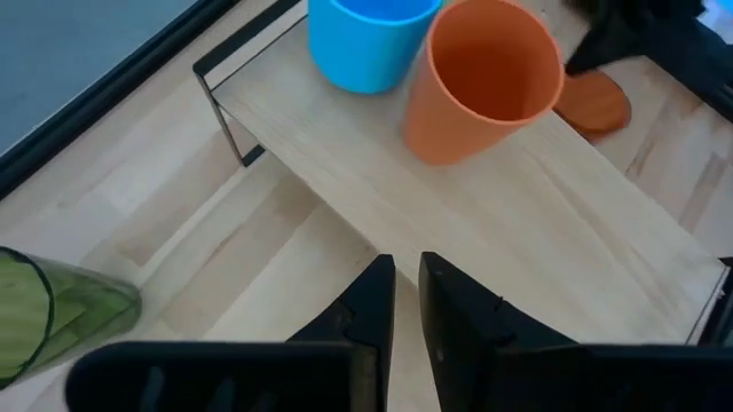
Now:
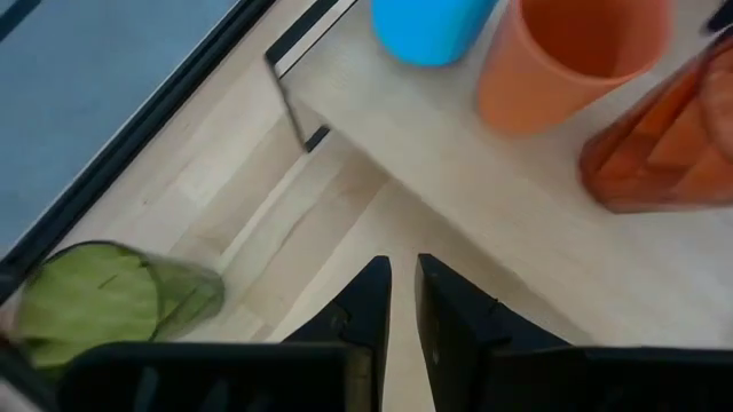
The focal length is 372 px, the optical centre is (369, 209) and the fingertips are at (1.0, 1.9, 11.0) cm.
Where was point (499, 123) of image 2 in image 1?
[422, 153]
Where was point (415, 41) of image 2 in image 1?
[345, 68]
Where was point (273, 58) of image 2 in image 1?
[201, 70]
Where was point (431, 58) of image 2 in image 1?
[361, 86]
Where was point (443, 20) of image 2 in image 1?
[370, 52]
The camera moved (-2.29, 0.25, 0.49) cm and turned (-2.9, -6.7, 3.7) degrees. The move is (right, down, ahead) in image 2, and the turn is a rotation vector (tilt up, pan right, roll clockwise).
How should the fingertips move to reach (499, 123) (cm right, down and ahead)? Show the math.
In image 1: (422, 153)
Lens distortion: small
Corrected for the turn = (422, 153) rotated by (2.9, 6.7, -3.7) degrees = (464, 127)
Shift in x = 464 - 499 = -35 px
Pixels from centre = 464 - 369 = 95 px
Depth = (focal length * move right - pixels from centre * move ahead) / shift = (372 * (-2.29) - 95 * 0.49) / (-35) = (-851.88 - 46.55) / (-35) = -898.43 / (-35) = 25.7 cm
Right of the camera = (x - centre x) * depth / focal length = (499 - 369) * 25.7 / 372 = 9.0 cm
Down from the camera = (y - centre y) * depth / focal length = (123 - 209) * 25.7 / 372 = -5.9 cm
Offset = (right, down, depth) - fingertips = (9.0, -5.9, 25.7) - (1.0, 1.9, 11.0) = (8.0, -7.8, 14.7) cm
Between the fingers? no
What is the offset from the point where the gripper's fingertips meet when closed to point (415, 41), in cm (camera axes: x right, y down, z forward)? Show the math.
In image 1: (345, 68)
Lens distortion: small
Corrected for the turn = (345, 68) rotated by (2.9, 6.7, -3.7) degrees = (379, 47)
Shift in x = 379 - 415 = -36 px
Pixels from centre = 379 - 369 = 10 px
Depth = (focal length * move right - pixels from centre * move ahead) / shift = (372 * (-2.29) - 10 * 0.49) / (-36) = (-851.88 - 4.9) / (-36) = -856.78 / (-36) = 23.8 cm
Right of the camera = (x - centre x) * depth / focal length = (415 - 369) * 23.8 / 372 = 2.9 cm
Down from the camera = (y - centre y) * depth / focal length = (41 - 209) * 23.8 / 372 = -10.7 cm
Offset = (right, down, depth) - fingertips = (2.9, -10.7, 23.8) - (1.0, 1.9, 11.0) = (1.9, -12.6, 12.8) cm
Between the fingers? no
